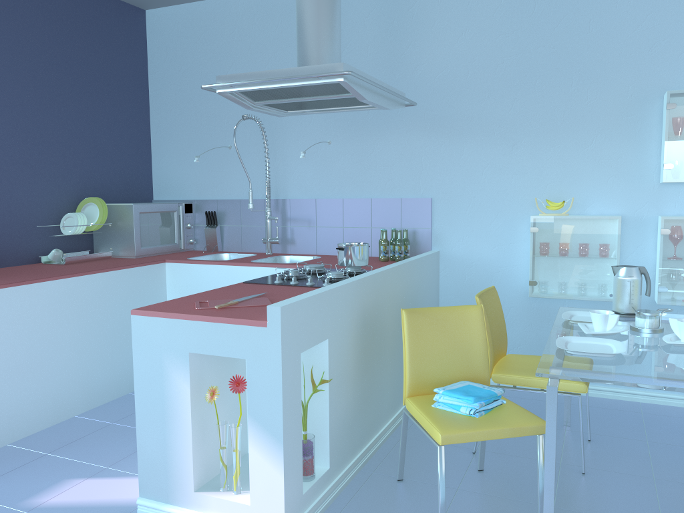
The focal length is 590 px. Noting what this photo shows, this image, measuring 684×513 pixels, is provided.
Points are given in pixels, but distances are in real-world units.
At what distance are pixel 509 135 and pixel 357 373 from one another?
1.76 meters

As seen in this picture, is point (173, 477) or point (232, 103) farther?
point (232, 103)

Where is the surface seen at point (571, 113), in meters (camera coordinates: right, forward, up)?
(1.26, 3.25, 0.78)

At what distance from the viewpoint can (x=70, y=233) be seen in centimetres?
358

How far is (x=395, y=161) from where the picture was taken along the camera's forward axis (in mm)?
3680

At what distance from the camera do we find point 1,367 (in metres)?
2.72

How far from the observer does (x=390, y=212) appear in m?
3.71

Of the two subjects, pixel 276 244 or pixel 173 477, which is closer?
pixel 173 477

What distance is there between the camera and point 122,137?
4.16 m

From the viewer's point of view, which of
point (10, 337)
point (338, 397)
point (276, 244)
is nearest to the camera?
point (338, 397)

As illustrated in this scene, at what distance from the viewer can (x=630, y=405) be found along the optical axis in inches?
126

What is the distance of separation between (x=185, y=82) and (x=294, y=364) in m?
2.98

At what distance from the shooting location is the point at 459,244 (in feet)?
11.7

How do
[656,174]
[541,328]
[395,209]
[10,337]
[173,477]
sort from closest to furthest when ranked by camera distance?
[173,477]
[10,337]
[656,174]
[541,328]
[395,209]

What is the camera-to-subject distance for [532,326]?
3.45m

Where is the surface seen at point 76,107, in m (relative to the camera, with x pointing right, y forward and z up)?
(-1.70, 3.79, 0.95)

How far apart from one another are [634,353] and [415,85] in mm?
2133

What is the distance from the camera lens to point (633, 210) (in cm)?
318

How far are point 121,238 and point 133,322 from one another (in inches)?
75.2

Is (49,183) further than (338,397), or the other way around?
(49,183)

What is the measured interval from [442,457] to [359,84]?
146cm

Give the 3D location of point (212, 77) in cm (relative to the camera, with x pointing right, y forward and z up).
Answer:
(-91, 416, 125)

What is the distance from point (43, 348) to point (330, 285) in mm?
1613
